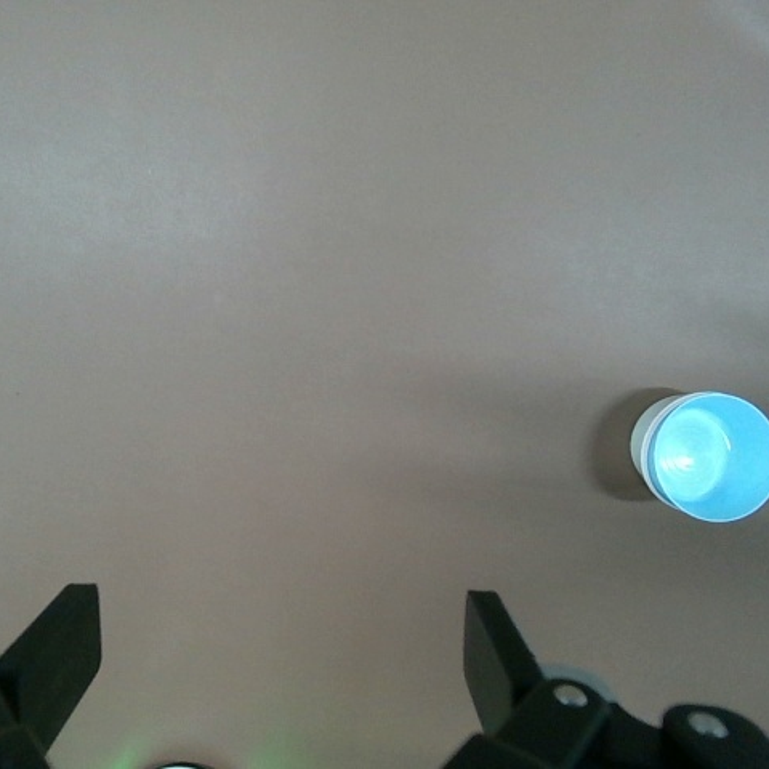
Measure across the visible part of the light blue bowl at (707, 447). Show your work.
Physical span ≈ 12.3 cm
Opposite edges: (706, 393), (706, 519)
Apparent span = 519 - 393 = 126 px
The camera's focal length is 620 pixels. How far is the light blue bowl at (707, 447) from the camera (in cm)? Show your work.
Distance from the camera = focal length * physical span / apparent span = 620 * 12.3 / 126 = 60.5 cm
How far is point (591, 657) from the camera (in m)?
0.677
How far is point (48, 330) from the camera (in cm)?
61.6
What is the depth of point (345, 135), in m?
0.588
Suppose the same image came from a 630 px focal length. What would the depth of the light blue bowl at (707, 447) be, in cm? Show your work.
Distance from the camera = focal length * physical span / apparent span = 630 * 12.3 / 126 = 61.5 cm
